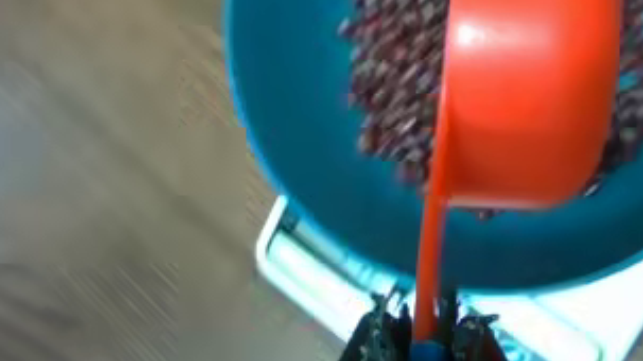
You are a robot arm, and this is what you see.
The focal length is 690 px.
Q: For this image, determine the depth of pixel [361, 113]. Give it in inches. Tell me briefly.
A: Approximately 9.7 in.
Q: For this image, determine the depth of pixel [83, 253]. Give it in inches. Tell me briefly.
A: Approximately 15.5 in.
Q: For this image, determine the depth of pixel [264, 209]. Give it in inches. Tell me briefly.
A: Approximately 13.3 in.
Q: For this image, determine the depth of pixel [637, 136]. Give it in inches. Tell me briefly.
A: Approximately 8.4 in.
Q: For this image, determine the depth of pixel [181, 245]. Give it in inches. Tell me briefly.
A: Approximately 14.2 in.
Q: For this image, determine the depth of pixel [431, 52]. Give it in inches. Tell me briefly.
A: Approximately 9.4 in.
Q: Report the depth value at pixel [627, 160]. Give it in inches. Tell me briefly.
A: Depth: 8.5 in.
